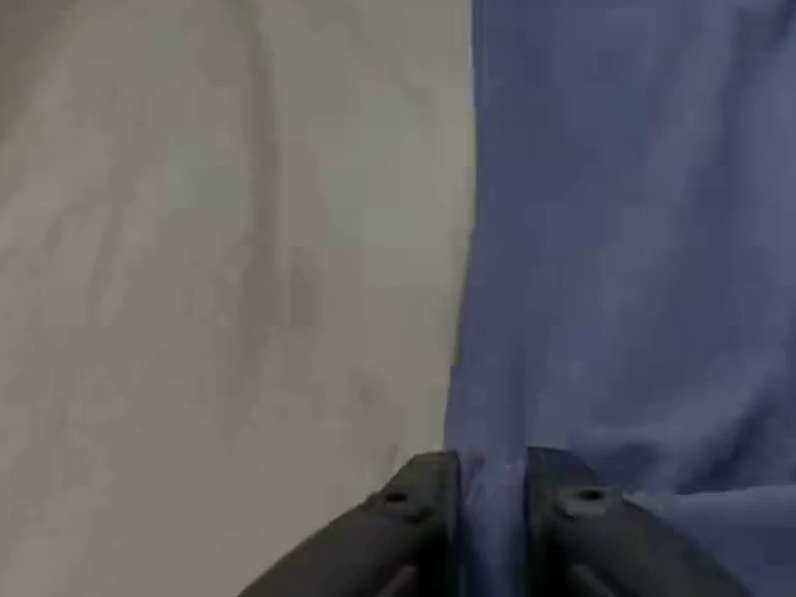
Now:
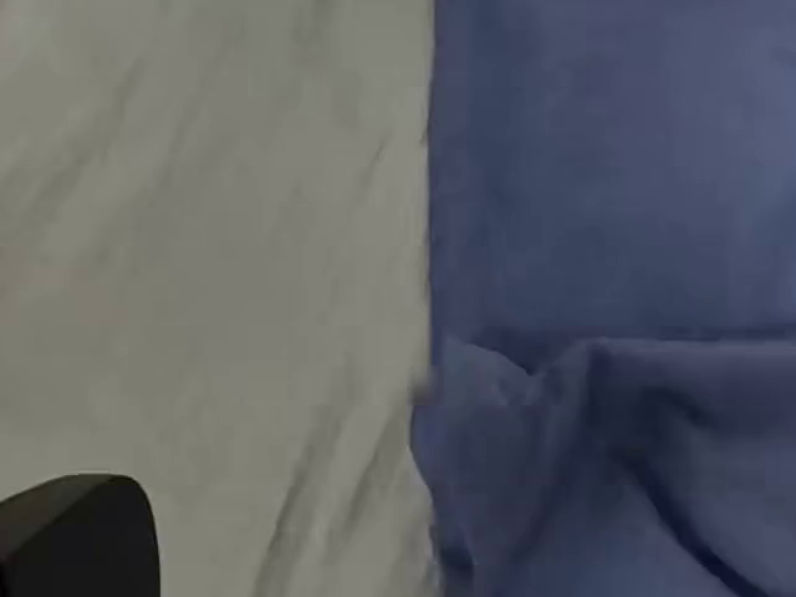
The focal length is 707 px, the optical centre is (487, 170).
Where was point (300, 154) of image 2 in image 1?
[243, 511]
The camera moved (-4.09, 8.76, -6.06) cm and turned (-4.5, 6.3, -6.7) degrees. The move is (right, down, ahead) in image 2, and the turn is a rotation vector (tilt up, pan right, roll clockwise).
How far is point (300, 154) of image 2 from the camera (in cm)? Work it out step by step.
Same point in image 1: (243, 511)
Lens distortion: too large to triangulate
Estimated depth: about 25.7 cm
